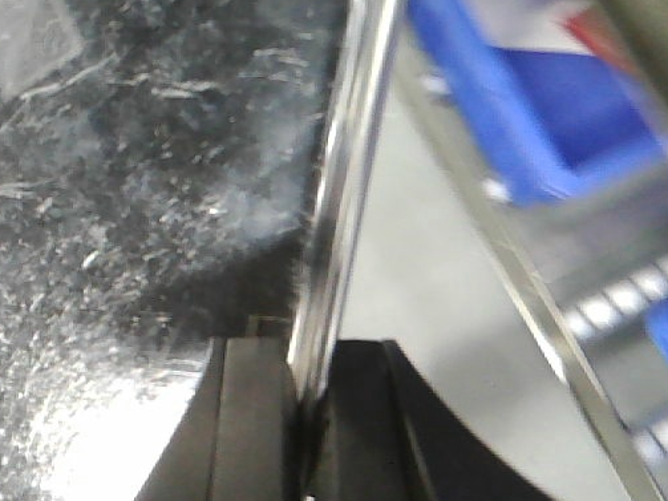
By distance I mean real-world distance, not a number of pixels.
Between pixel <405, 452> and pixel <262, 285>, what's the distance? 0.065 meters
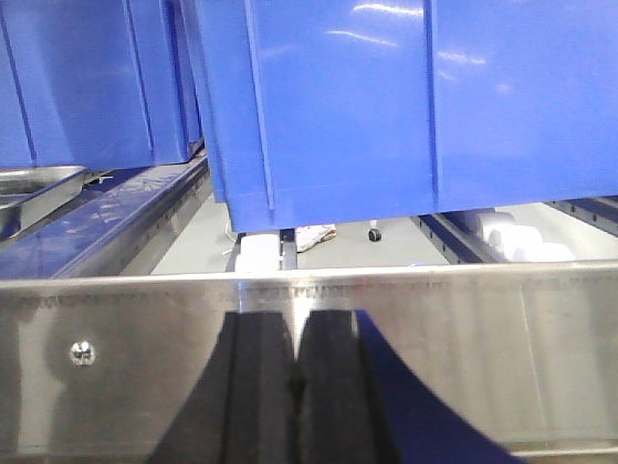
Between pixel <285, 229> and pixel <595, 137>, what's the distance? 0.191 meters
